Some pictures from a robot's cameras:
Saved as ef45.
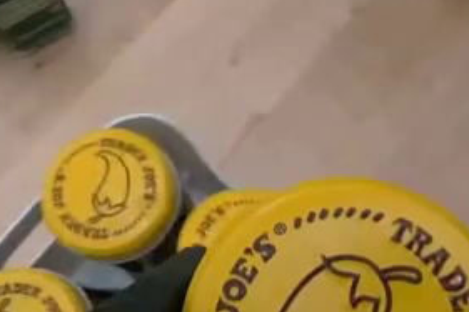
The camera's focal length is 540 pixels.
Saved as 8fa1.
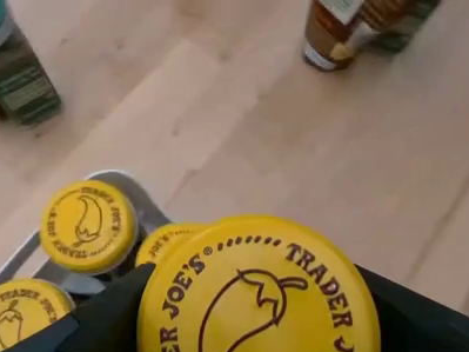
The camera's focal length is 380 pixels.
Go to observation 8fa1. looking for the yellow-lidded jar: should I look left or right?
left
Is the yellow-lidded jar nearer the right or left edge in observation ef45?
left
